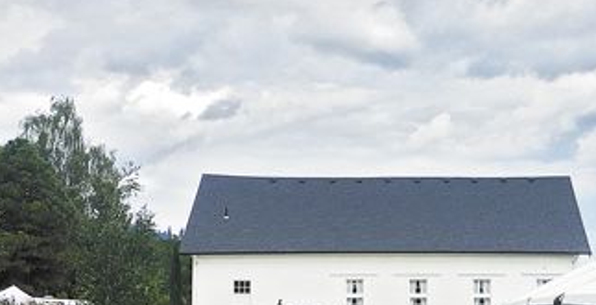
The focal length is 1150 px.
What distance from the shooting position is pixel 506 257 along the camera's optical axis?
43.7 meters

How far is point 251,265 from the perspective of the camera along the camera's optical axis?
147 ft

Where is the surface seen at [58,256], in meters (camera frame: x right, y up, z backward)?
(-12.04, -5.27, -59.28)

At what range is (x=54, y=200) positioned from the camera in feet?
193

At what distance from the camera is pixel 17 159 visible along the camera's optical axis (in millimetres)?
58562

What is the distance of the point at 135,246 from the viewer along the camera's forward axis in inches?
1724

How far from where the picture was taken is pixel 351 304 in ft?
146

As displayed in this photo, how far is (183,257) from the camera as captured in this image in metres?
48.6

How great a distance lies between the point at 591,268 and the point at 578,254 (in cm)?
1844

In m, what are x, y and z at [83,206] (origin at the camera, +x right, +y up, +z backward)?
(-10.84, -2.78, -59.94)

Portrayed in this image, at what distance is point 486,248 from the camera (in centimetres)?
4371

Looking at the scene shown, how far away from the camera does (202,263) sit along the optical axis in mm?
45243

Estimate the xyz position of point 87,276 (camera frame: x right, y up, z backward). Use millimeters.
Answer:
(-7771, -4626, -43439)
